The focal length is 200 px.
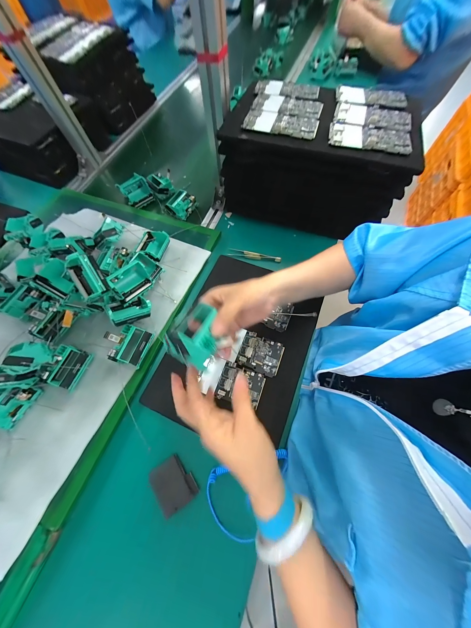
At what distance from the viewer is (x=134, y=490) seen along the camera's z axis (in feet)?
1.644

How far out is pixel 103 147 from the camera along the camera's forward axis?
2.197 feet

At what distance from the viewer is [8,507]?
30.1cm

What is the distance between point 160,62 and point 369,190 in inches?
53.16

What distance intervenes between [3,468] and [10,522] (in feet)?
0.245

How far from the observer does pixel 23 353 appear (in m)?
0.319

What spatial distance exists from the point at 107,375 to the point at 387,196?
60.2 cm

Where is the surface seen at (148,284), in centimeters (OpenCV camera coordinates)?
(-17.0, -5.7, 39.9)

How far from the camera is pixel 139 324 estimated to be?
0.398 meters

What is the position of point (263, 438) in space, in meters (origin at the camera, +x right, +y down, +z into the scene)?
(0.030, 0.133, 0.219)

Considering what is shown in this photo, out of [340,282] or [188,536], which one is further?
[188,536]

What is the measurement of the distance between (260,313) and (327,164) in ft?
0.962

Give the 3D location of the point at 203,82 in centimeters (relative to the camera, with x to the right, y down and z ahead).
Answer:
(-5.4, -39.9, 35.3)

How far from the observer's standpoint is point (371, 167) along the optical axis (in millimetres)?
337

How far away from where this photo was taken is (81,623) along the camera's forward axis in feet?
1.179

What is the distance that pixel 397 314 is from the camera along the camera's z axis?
22.9 centimetres

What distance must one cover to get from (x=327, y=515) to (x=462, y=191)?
134.5cm

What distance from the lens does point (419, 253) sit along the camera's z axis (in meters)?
0.238

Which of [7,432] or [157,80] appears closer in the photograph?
[7,432]

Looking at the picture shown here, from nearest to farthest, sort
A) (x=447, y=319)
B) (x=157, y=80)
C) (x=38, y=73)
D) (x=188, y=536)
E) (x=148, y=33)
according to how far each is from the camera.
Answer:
(x=447, y=319), (x=38, y=73), (x=188, y=536), (x=148, y=33), (x=157, y=80)

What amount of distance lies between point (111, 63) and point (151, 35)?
631 mm

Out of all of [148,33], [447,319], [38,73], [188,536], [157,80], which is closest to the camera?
[447,319]

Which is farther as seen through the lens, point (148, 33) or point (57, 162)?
point (148, 33)
